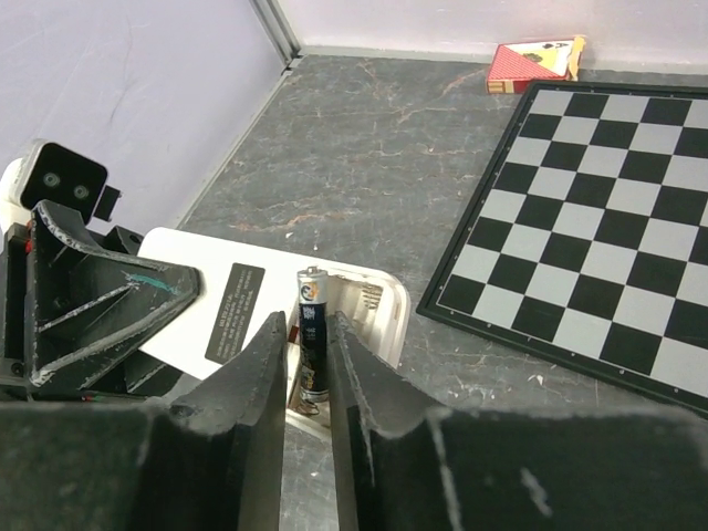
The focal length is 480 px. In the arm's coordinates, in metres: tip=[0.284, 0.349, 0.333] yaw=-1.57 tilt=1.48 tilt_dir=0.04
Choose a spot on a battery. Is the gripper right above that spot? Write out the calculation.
Battery: pixel (313, 277)
Where the gripper would land: (307, 320)
Gap right in the image ~ 0.010 m
Gap up in the image ~ 0.003 m
Image right, in the arm's axes = (cos(yaw), sin(yaw)) = (cos(-1.57), sin(-1.57)) = (0.001, -1.000)
Image up, in the arm's axes = (-sin(yaw), cos(yaw)) = (1.000, 0.001)
Move = gap right * image right + gap up * image up = 0.010 * (0.001, -1.000) + 0.003 * (1.000, 0.001) = (0.003, -0.010) m
Goal = tip + move = (0.284, 0.349) + (0.003, -0.010) = (0.287, 0.339) m
Distance to move = sqrt(0.003**2 + (-0.010)**2) = 0.010 m
Lined up (within 0.02 m)? 0.010 < 0.02, so yes
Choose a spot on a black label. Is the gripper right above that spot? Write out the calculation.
Black label: pixel (231, 323)
Where the gripper would land: (307, 320)
Gap right in the image ~ -0.033 m
Gap up in the image ~ 0.008 m
Image right, in the arm's axes = (cos(yaw), sin(yaw)) = (cos(-1.57), sin(-1.57)) = (0.001, -1.000)
Image up, in the arm's axes = (-sin(yaw), cos(yaw)) = (1.000, 0.001)
Move = gap right * image right + gap up * image up = -0.033 * (0.001, -1.000) + 0.008 * (1.000, 0.001) = (0.008, 0.033) m
Goal = tip + move = (0.284, 0.349) + (0.008, 0.033) = (0.292, 0.382) m
Distance to move = sqrt(0.008**2 + 0.033**2) = 0.034 m
Lined up (within 0.02 m)? 0.034 >= 0.02, so no
